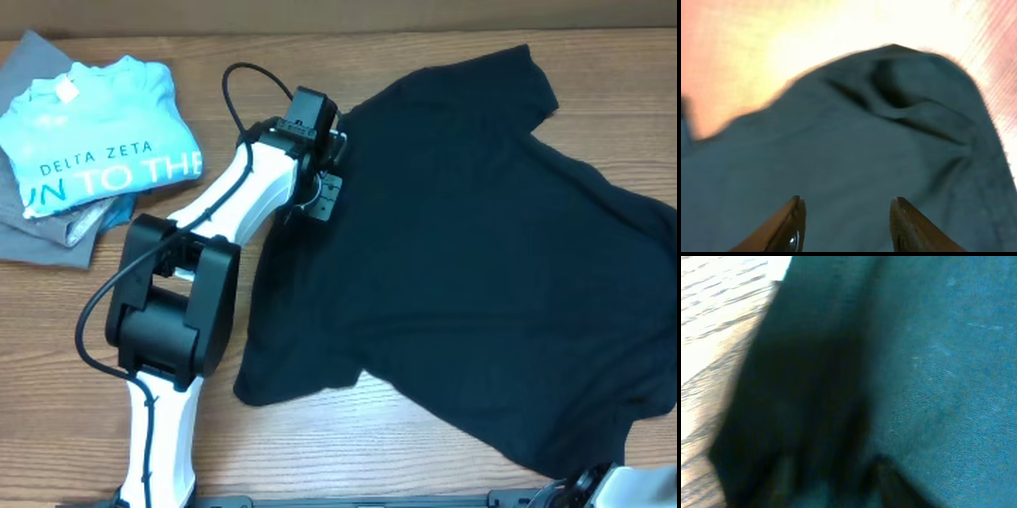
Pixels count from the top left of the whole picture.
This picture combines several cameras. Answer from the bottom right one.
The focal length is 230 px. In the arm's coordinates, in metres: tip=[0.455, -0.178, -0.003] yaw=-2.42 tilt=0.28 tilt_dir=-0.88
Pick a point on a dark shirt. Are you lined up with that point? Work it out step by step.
Dark shirt: at (946, 382)
Going straight down, the gripper lands at: (832, 460)
Error right in the image ≈ 0.046 m
Error up in the image ≈ 0.034 m
Image right, in the arm's axes = (cos(yaw), sin(yaw)) = (cos(-2.42), sin(-2.42)) = (-0.751, -0.661)
Image up, in the arm's axes = (-sin(yaw), cos(yaw)) = (0.661, -0.751)
Move = error right · image right + error up · image up = 0.046 · (-0.751, -0.661) + 0.034 · (0.661, -0.751) = (-0.012, -0.056) m
Target = tip + move = (0.455, -0.178) + (-0.012, -0.056) = (0.443, -0.234) m
Length of the move = √((-0.012)² + (-0.056)²) = 0.057 m
Lined up (within 0.02 m)? 0.057 ≥ 0.02, so no
